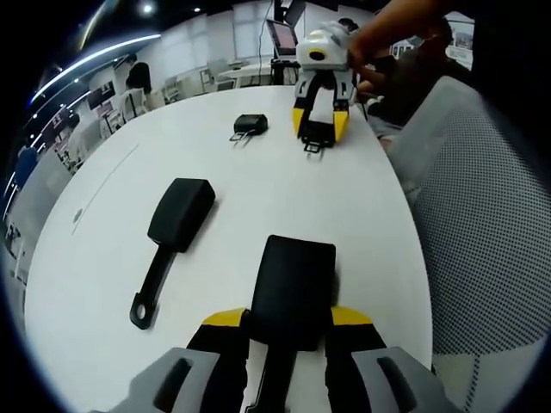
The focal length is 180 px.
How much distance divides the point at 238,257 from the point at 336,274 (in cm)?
8.3

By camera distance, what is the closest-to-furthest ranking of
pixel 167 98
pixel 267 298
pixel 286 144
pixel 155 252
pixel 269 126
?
pixel 267 298 → pixel 155 252 → pixel 286 144 → pixel 269 126 → pixel 167 98

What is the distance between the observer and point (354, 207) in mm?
179

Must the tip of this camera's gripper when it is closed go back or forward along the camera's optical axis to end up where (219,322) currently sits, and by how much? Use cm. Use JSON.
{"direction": "back", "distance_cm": 3.4}

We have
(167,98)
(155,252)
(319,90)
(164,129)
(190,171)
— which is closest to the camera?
(155,252)

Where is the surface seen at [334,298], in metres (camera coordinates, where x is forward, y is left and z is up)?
(0.126, -0.039, -0.060)

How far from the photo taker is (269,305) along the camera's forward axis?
0.095m

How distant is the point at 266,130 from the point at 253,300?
27.8 centimetres

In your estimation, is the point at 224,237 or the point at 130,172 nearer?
the point at 224,237

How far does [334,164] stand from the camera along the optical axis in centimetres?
22.2

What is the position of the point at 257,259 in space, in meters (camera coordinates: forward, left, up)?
(0.148, 0.022, -0.033)

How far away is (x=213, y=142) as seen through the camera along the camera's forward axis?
0.274m

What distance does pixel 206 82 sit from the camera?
3.206m

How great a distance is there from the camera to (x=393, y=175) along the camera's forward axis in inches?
8.34

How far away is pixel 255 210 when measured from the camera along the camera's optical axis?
0.590 ft

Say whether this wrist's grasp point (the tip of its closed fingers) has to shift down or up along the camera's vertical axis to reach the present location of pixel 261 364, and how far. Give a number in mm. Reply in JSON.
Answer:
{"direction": "down", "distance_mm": 43}

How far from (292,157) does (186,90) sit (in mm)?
4848

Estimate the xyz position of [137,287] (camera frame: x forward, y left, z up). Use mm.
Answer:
(127, 145, -67)

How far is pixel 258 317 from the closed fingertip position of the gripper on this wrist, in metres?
0.029

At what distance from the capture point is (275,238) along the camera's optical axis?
11.7cm

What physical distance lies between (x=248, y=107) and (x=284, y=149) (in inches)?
9.17

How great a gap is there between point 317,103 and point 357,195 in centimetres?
33.2

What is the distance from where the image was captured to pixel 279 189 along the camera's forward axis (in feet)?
0.644

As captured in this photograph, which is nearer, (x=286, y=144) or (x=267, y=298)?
(x=267, y=298)

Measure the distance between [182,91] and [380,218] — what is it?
497.1 cm

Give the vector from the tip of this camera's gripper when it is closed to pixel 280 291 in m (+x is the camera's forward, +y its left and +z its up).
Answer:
(-0.017, 0.006, 0.018)

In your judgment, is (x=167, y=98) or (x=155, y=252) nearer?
(x=155, y=252)
